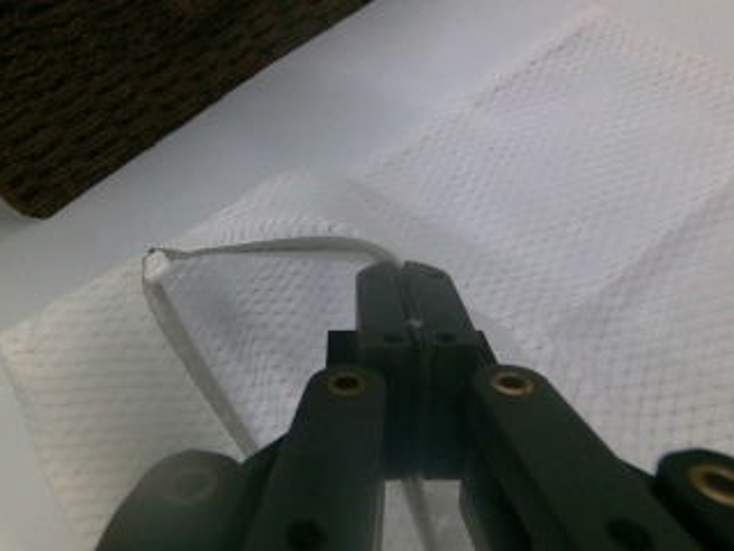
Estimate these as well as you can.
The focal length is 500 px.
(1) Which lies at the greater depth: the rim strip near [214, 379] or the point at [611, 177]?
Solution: The point at [611, 177].
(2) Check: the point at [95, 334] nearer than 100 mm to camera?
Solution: No.
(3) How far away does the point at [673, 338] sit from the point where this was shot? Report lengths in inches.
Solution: 8 in.
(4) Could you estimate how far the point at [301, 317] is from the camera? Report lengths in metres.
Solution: 0.23 m.
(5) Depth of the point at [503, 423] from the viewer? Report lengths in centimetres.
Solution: 6 cm.
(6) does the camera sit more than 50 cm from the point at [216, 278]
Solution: No.
